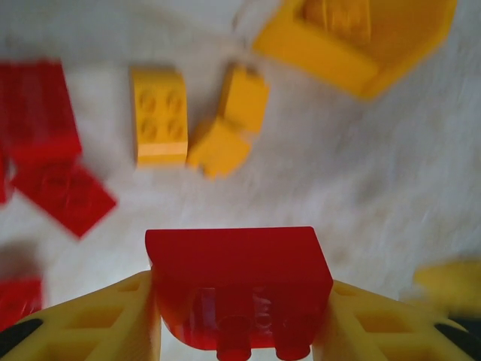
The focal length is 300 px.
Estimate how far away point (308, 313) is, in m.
0.08
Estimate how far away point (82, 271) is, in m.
0.19
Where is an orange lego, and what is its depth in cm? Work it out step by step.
Position in the image: (329, 45)
Edges: (255, 49), (434, 49)
Size in the image = 434 - 255 = 179 px
True size ~ 12.6 cm
Distance from the camera = focal length * true size / size in the image = 300 * 12.6 / 179 = 21.1 cm
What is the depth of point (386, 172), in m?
0.32
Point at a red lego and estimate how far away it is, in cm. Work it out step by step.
Position in the image: (237, 291)
Edges: (157, 296), (329, 293)
Size in the image = sqrt((329 - 157)**2 + (296 - 293)**2) = 172 px
True size ~ 4.5 cm
Distance from the camera = focal length * true size / size in the image = 300 * 4.5 / 172 = 7.8 cm
